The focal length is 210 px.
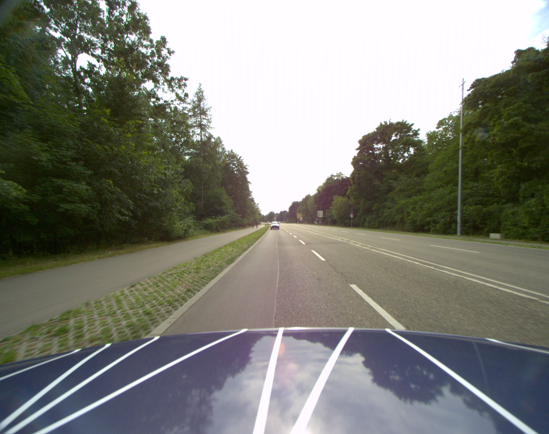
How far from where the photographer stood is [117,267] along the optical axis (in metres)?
7.97

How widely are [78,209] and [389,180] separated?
3486cm

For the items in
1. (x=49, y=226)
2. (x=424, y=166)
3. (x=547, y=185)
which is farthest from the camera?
(x=424, y=166)

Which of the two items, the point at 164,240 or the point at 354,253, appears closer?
the point at 354,253

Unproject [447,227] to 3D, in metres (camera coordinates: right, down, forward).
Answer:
(17.15, 1.00, 19.77)

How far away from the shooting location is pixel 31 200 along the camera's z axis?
7.79 metres

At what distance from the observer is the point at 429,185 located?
24.4m

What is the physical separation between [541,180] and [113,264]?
25.0m

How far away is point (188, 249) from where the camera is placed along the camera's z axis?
42.1ft

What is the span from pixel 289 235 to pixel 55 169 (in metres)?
17.4

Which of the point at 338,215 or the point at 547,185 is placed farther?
the point at 338,215

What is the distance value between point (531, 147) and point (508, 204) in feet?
16.6

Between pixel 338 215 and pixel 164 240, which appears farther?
pixel 338 215

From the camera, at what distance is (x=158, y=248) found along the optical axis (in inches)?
520

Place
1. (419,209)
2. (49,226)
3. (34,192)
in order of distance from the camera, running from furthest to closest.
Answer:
(419,209) > (49,226) > (34,192)

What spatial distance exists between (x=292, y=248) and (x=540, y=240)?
617 inches

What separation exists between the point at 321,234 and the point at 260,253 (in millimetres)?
12646

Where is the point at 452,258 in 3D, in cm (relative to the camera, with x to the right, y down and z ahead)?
(679, 157, 759)

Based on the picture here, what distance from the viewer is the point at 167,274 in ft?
22.2

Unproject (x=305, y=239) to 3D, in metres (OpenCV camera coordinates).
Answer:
(2.61, 1.87, 16.96)

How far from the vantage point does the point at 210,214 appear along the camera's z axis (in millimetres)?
32510

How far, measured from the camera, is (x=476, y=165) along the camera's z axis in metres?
20.2

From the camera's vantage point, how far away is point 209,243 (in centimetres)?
1594
